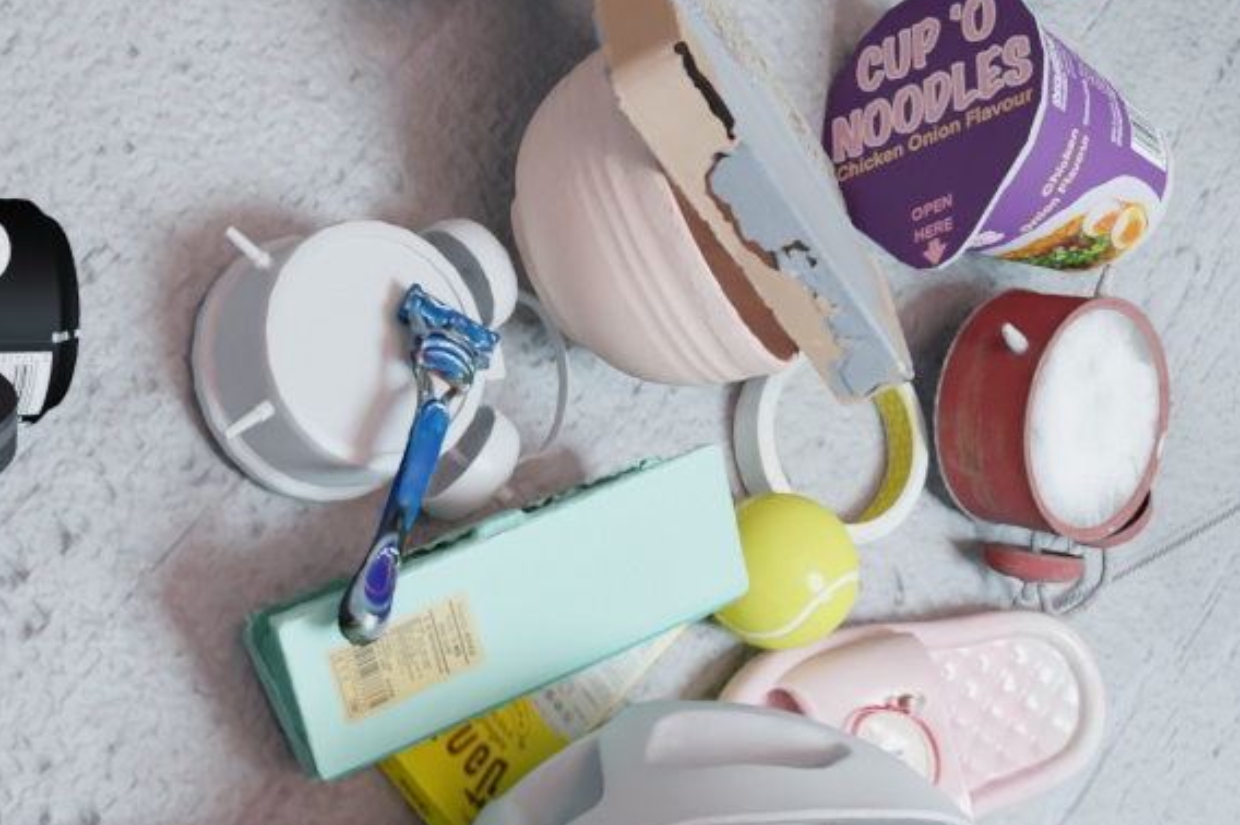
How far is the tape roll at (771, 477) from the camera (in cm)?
88.5
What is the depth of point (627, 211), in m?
0.77
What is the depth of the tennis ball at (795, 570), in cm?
83.3
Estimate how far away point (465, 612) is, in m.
0.70
